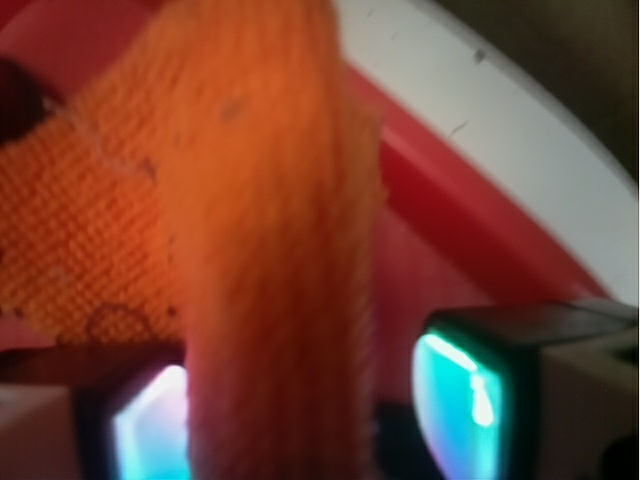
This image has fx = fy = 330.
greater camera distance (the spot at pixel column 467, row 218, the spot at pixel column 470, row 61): The spot at pixel column 470, row 61
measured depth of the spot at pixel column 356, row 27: 101 mm
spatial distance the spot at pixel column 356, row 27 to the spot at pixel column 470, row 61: 38 mm
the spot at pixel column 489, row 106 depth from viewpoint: 99 mm
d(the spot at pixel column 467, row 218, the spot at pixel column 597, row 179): 58 mm
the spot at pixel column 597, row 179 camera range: 97 mm
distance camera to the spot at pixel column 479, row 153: 98 mm
